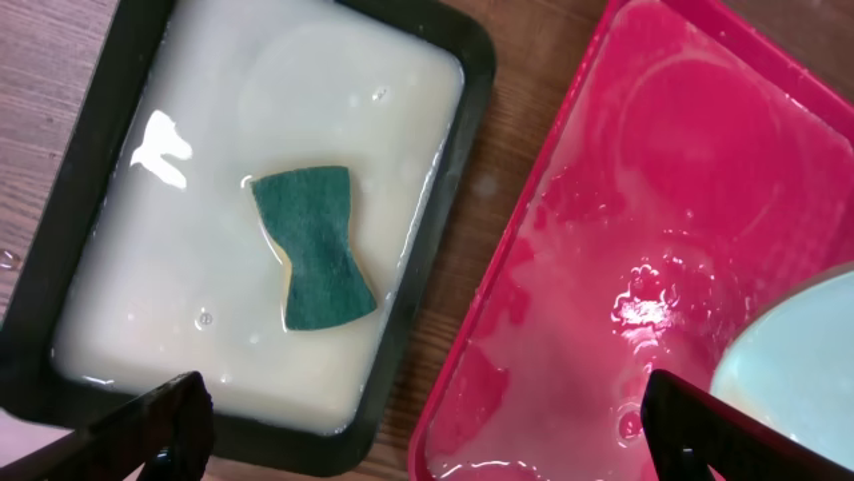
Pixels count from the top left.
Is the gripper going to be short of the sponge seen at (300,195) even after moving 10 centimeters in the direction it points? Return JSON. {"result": true}
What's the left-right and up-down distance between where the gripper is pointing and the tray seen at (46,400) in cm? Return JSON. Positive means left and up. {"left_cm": 20.2, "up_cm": -10.4}
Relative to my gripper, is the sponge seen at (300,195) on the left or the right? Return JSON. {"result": "left"}
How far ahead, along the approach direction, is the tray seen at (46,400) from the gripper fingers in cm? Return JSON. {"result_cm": 9.6}
